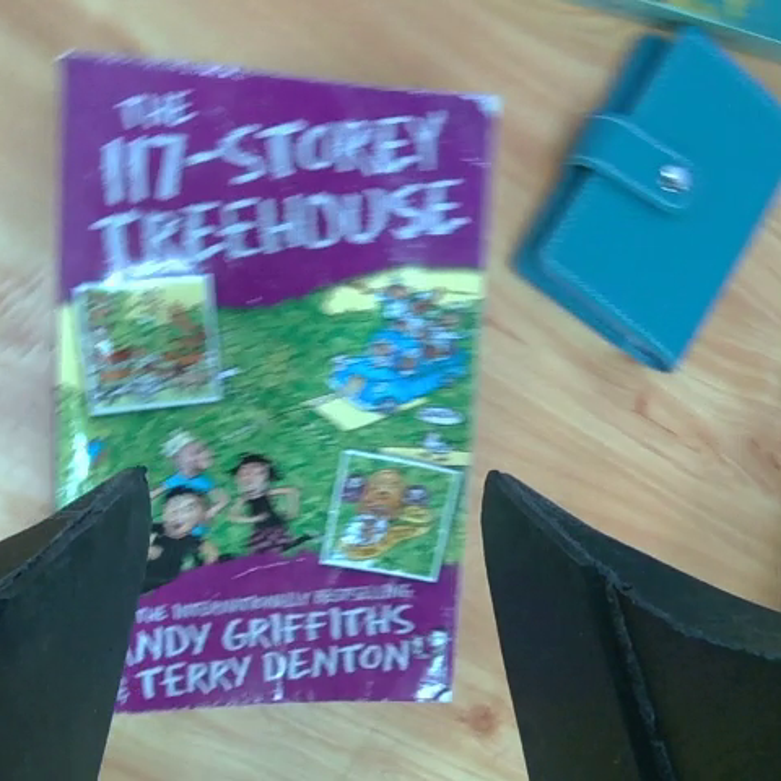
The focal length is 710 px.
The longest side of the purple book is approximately 0.194 m.
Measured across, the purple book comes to 0.128 m.
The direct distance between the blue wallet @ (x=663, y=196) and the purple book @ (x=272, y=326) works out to 0.149 m.
